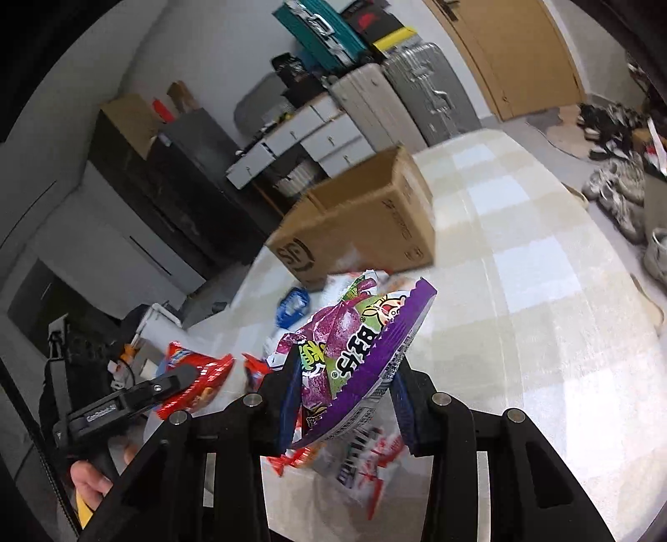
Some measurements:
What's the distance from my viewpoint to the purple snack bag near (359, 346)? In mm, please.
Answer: 93
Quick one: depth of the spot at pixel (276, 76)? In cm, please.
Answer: 141.3
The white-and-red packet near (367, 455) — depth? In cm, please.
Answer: 14.1
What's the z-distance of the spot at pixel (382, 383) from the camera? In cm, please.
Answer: 8.8
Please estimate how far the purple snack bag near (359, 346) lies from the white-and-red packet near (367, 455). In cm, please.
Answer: 9.9
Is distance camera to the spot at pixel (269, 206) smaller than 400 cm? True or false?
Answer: true
